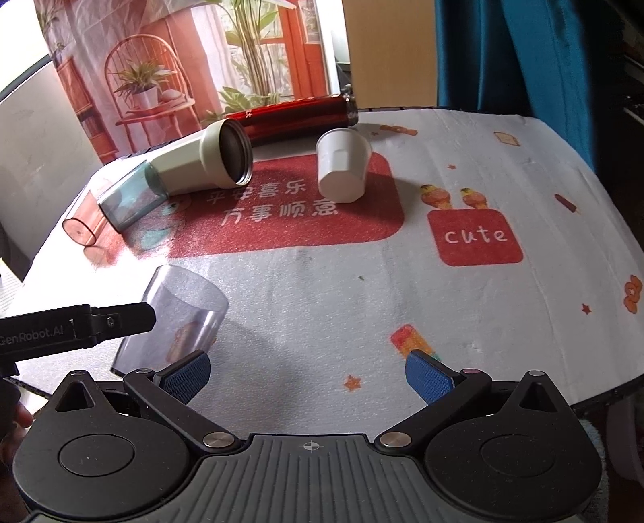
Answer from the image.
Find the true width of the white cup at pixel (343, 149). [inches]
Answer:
2.0 in
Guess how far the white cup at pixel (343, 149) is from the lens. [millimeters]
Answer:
289 mm
